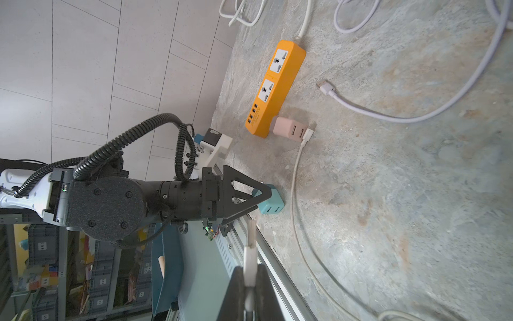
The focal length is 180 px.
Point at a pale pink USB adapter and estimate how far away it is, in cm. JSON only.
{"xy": [289, 128], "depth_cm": 26.5}
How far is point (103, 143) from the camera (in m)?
0.619
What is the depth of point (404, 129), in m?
0.183
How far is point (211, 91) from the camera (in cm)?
68.0
